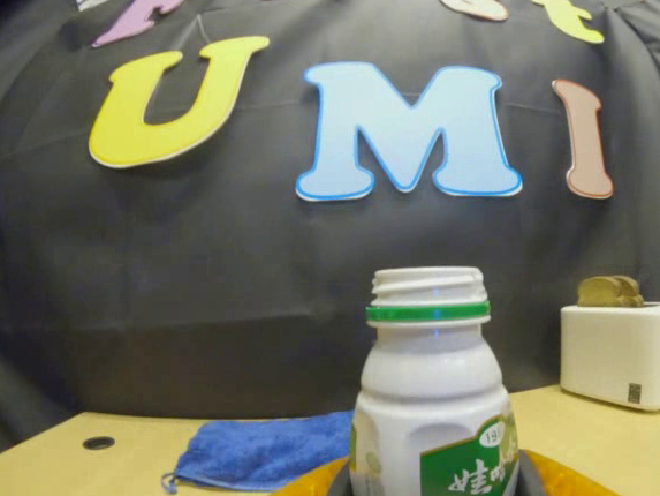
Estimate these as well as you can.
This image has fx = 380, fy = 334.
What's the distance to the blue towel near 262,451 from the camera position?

around 36.1 cm

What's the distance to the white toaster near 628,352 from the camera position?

around 40.2 cm

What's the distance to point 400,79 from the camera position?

around 64.1 cm

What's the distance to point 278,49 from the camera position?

around 63.5 cm

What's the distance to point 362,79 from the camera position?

around 62.9 cm

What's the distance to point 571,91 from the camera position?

around 70.7 cm

